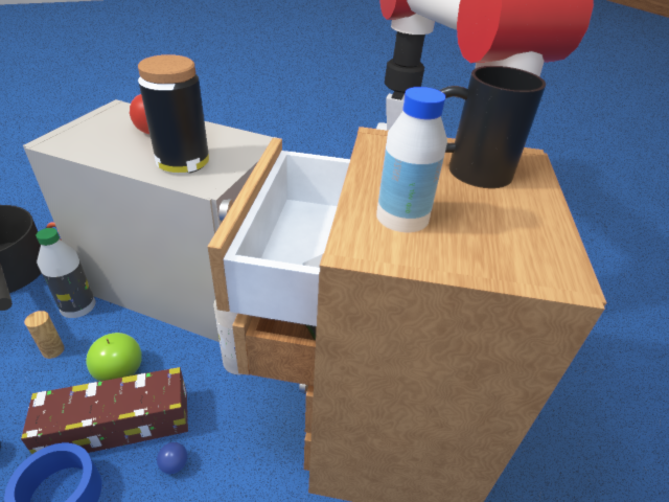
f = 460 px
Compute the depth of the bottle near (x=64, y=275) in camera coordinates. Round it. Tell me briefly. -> Maybe 77 cm.
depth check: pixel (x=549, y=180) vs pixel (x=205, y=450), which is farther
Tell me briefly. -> Pixel (x=205, y=450) lies farther out.
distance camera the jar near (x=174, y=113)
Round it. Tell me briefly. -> The depth is 59 cm.
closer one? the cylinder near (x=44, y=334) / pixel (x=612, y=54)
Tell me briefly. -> Looks like the cylinder near (x=44, y=334).
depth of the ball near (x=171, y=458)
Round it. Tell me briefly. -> Roughly 61 cm.
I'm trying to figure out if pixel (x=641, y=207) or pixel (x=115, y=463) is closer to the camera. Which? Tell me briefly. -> It's pixel (x=115, y=463).
